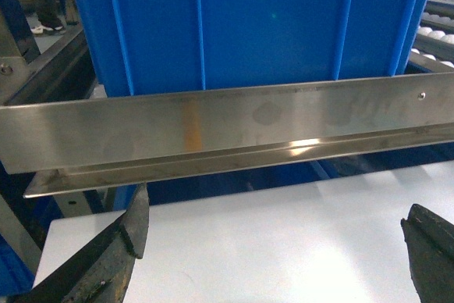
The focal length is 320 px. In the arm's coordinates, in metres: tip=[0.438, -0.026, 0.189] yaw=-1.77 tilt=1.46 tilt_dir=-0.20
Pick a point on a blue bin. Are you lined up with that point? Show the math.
Blue bin: at (175, 23)
Spot straight below the gripper: below the image
Error right in the image ≈ -0.066 m
Error up in the image ≈ 0.210 m
Image right, in the arm's axes = (cos(yaw), sin(yaw)) = (cos(-1.77), sin(-1.77)) = (-0.198, -0.980)
Image up, in the arm's axes = (-sin(yaw), cos(yaw)) = (0.980, -0.198)
Move = error right * image right + error up * image up = -0.066 * (-0.198, -0.980) + 0.210 * (0.980, -0.198) = (0.219, 0.023) m
New position = tip + move = (0.438, -0.026) + (0.219, 0.023) = (0.657, -0.003) m
Distance to move = sqrt(0.219^2 + 0.023^2) = 0.220 m
Lined up (within 0.02 m)? 0.220 >= 0.02, so no
